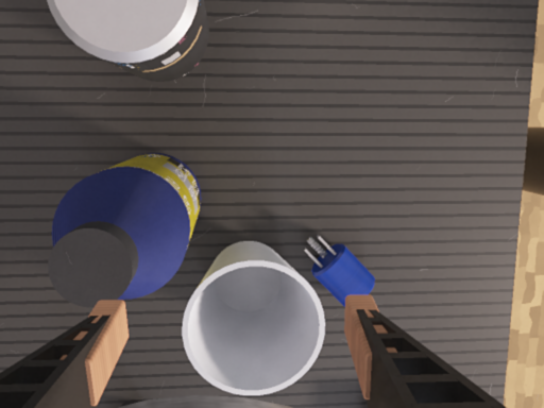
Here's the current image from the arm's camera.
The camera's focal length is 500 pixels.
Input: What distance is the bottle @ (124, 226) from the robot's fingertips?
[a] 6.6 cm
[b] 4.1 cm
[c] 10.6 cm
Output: a
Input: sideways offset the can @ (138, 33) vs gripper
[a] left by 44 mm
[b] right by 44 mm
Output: a
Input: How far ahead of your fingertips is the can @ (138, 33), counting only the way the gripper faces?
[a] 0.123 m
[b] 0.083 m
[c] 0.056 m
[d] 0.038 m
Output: b
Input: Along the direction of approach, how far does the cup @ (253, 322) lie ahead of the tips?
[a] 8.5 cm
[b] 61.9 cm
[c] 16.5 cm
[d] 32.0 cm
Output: c
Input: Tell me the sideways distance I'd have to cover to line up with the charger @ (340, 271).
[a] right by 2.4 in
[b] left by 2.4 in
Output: a
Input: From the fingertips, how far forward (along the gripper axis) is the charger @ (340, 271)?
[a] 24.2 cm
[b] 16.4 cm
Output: b
